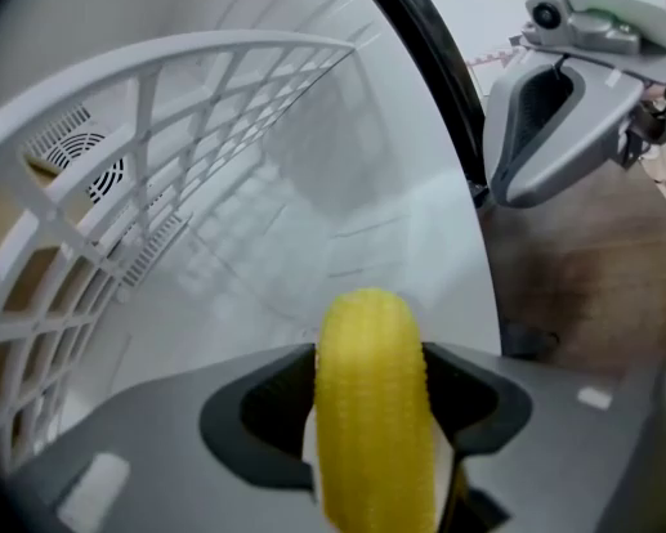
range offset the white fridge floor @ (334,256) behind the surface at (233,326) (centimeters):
6.1
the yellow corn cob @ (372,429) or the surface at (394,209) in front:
yellow corn cob @ (372,429)
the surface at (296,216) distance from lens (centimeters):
26.6
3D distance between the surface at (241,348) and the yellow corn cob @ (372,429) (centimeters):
17.2
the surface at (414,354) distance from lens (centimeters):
7.7
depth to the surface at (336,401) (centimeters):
6.9
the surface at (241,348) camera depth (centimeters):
19.2
